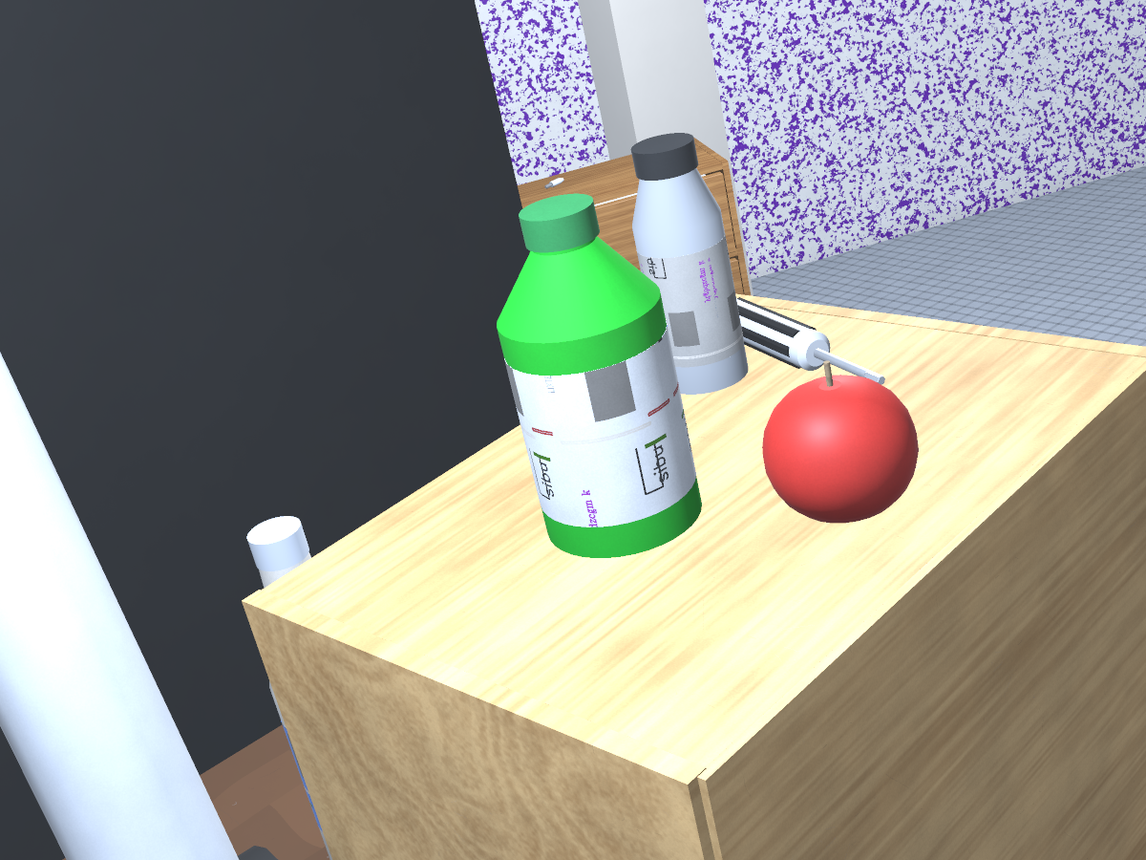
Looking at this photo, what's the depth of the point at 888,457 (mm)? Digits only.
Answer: 599
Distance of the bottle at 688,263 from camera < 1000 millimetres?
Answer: yep
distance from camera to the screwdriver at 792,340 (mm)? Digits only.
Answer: 759
